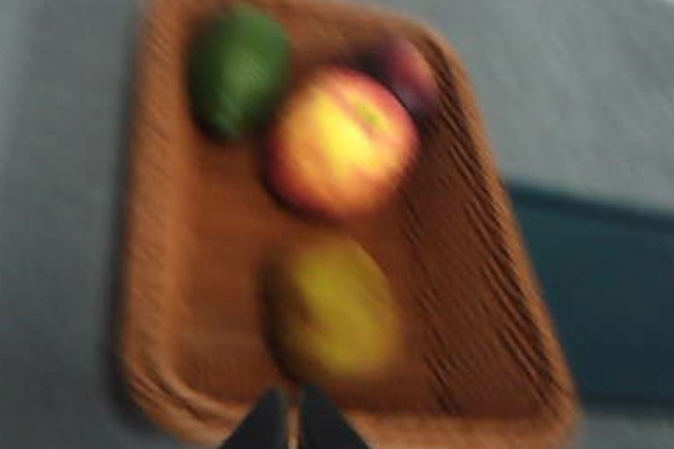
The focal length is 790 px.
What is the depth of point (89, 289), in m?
0.360
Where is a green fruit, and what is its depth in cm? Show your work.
Location: (238, 69)
Edges: (239, 4), (239, 138)
Apparent span = 138 - 4 = 134 px
Actual span ≈ 7.3 cm
Depth = focal length * actual span / apparent span = 790 * 7.3 / 134 = 43.0 cm
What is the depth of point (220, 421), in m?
0.281
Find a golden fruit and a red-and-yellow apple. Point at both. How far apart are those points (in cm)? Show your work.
Golden fruit: pixel (334, 306), depth ≈ 33.8 cm
Red-and-yellow apple: pixel (337, 140), depth ≈ 38.1 cm
Offset across the image ≈ 7.5 cm
Depth offset = 38.1 - 33.8 = 4.3 cm
Distance = sqrt(offset across the image^2 + depth offset^2) = sqrt(7.5^2 + 4.3^2) = 8.6 cm
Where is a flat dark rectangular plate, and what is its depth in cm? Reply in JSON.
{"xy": [657, 313], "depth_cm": 49.7}
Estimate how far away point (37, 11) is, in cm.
46.5
